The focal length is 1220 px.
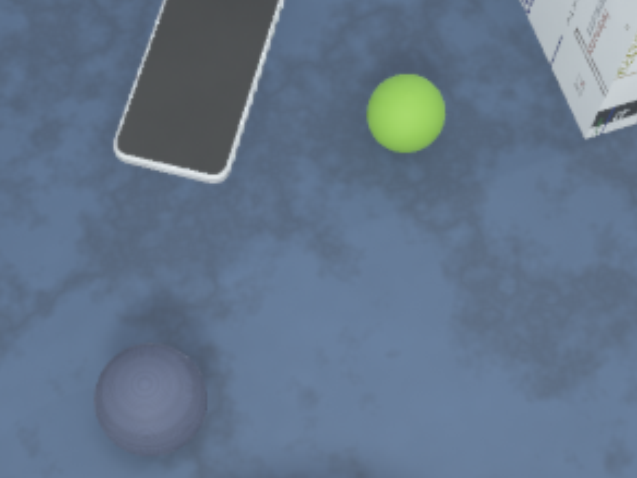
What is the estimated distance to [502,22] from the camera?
72.7cm

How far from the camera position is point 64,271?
660mm

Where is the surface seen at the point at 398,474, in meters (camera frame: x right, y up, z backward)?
(0.041, -0.120, -0.620)

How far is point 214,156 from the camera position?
0.680 meters

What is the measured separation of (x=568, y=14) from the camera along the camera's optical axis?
0.670m

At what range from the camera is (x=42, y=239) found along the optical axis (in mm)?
667

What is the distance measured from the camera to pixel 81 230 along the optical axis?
2.196 feet

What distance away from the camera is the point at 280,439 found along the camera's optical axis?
2.053 feet

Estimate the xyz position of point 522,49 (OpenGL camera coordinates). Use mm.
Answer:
(117, 109, -720)

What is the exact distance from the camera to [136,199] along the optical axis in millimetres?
677

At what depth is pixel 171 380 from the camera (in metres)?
0.581
